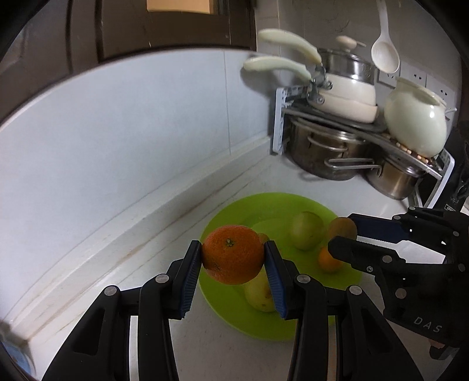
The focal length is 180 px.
Question: Is the green fruit at (307,229) more or less of a hazard to an arm working on the left side of the view than to one on the right?
Answer: less

Question: Suppose the small orange fruit at (233,249) stays put and the green fruit at (307,229) gets nudged toward it. Seen from the camera, does the green fruit at (307,229) slide left or right?
Answer: left

